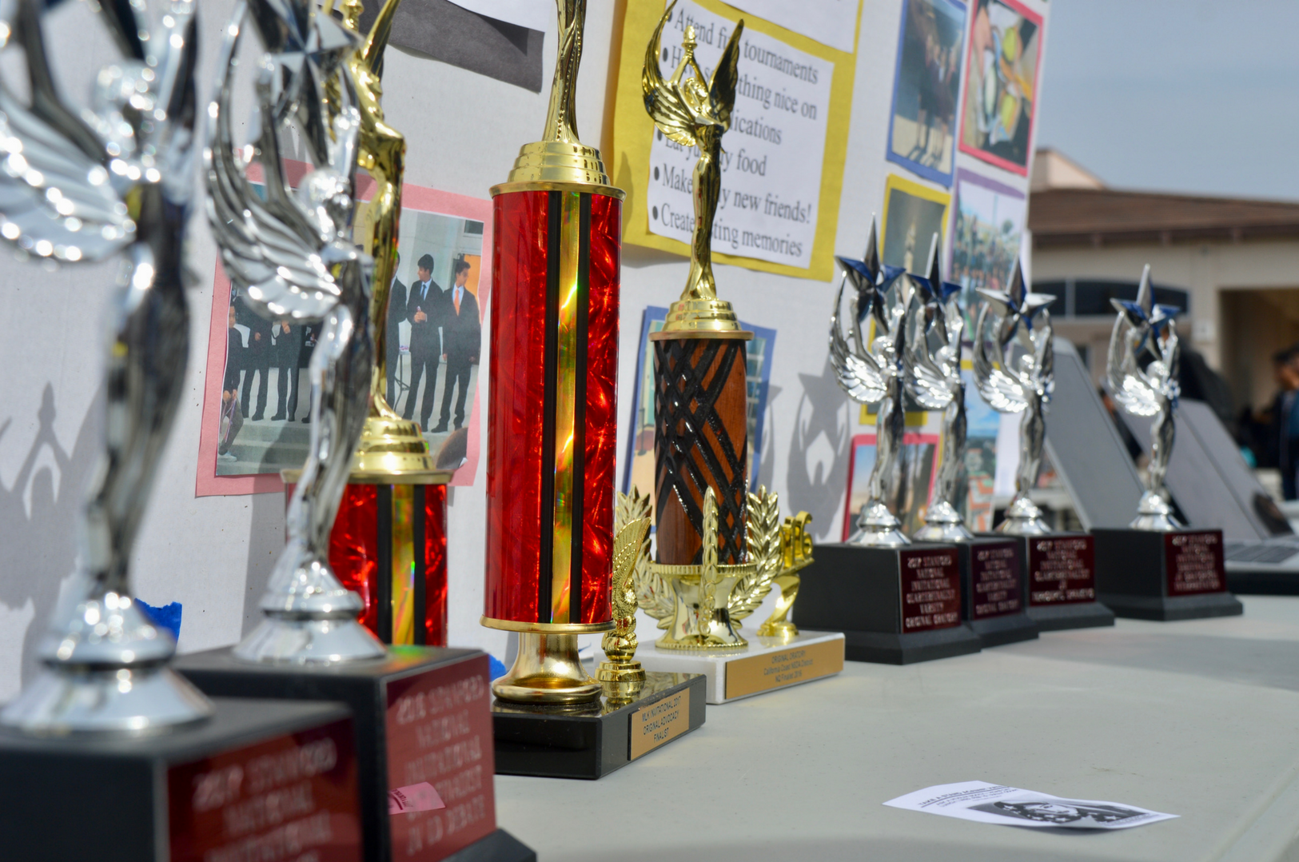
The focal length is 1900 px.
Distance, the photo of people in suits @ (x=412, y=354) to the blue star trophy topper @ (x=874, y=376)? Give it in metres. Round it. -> 0.34
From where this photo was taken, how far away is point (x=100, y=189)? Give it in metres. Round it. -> 0.64
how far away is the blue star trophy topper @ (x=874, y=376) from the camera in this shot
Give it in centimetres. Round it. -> 117
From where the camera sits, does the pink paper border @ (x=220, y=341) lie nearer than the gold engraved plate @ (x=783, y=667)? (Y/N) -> Y
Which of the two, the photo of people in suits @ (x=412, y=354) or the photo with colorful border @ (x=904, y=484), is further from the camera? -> photo with colorful border
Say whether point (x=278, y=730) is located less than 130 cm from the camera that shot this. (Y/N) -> Y
